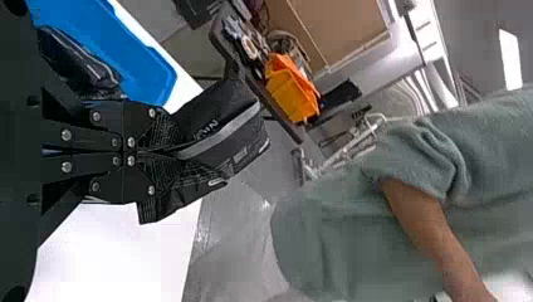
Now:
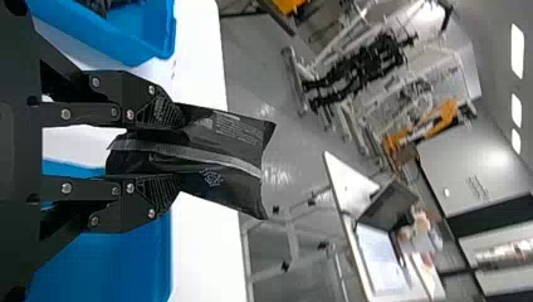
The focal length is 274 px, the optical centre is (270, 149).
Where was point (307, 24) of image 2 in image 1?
[319, 128]
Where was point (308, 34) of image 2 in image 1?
[319, 138]
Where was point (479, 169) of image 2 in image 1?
out of view
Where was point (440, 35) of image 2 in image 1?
hidden
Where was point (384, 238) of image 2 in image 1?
out of view
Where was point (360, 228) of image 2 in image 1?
out of view
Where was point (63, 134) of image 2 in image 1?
out of view
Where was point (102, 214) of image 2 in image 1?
on the gripper
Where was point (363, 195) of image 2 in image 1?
out of view
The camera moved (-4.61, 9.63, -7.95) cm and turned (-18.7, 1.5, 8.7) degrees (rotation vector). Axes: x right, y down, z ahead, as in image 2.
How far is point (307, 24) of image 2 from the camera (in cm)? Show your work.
Same point in image 1: (319, 128)
Lens distortion: small
With the camera's turn undone = (319, 128) rotated by (18.7, -1.5, -8.7) degrees = (304, 25)
Parallax in x = 304 − 307 = -3 px, too small to triangulate
Depth ≈ 449.3 cm
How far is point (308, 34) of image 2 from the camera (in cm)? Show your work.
Same point in image 1: (319, 138)
Lens distortion: small
With the camera's turn undone = (319, 138) rotated by (18.7, -1.5, -8.7) degrees = (305, 37)
Parallax in x = 305 − 308 = -3 px, too small to triangulate
Depth ≈ 448.1 cm
